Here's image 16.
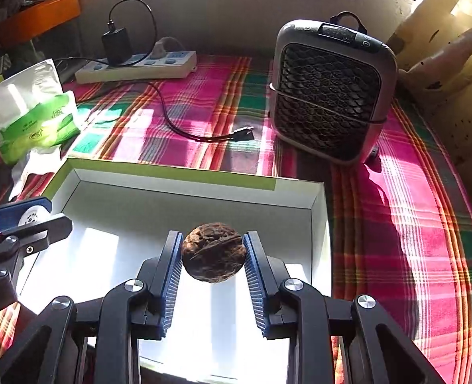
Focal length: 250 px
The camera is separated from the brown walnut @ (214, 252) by 10.4 centimeters.
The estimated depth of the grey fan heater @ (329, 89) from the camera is 19.0 centimeters.
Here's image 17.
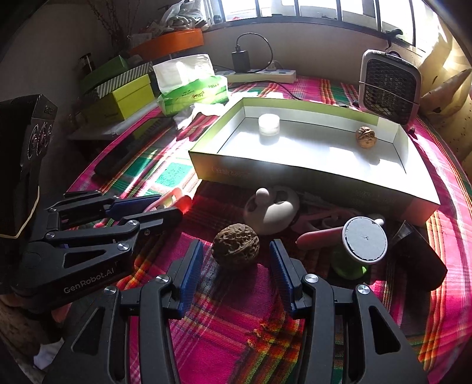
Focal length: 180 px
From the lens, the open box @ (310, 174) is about 12.6 centimeters away.
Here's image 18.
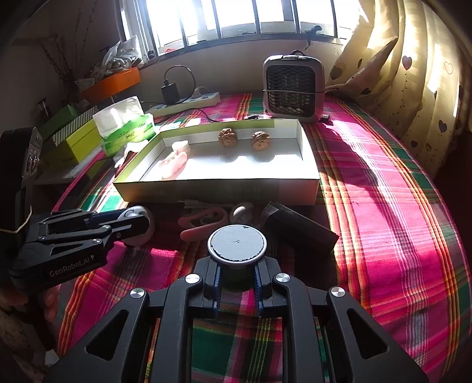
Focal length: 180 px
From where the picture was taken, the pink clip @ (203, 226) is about 15.8 centimeters away.
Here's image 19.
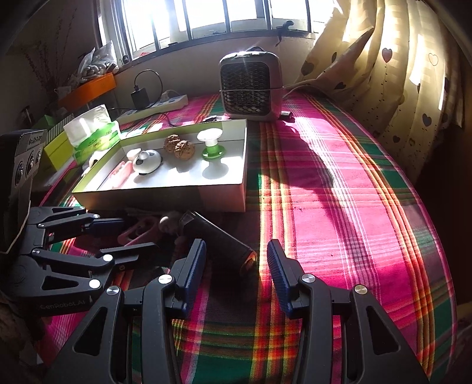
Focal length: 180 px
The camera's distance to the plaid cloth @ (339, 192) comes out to 17.5 centimeters.
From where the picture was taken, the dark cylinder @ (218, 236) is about 12.9 centimeters away.
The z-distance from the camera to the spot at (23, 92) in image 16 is 22.2 centimeters.
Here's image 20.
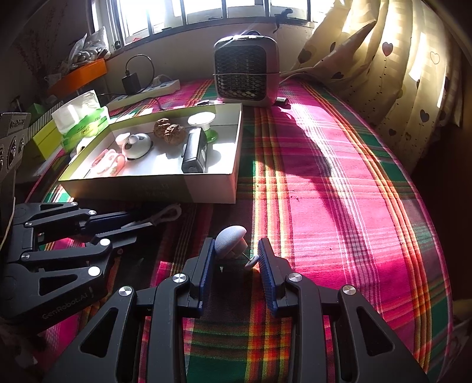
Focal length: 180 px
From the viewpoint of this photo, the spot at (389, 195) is 14.9 centimeters away.
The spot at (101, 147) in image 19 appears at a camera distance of 32.9 centimeters.
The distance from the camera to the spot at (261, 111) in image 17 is 24.7 centimeters.
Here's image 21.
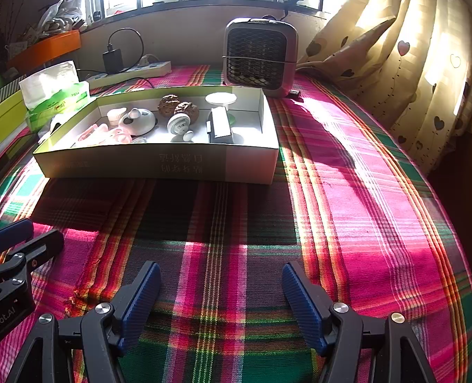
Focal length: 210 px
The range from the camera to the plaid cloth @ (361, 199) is 17.0 centimeters.
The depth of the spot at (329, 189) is 17.7 centimeters.
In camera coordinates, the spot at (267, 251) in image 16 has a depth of 18.5 centimeters.
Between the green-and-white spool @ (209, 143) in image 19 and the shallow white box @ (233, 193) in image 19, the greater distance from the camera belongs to the green-and-white spool.
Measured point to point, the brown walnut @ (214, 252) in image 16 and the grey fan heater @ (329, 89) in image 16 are 17.0 centimeters apart.
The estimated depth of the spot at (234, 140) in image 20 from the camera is 22.2 centimeters.
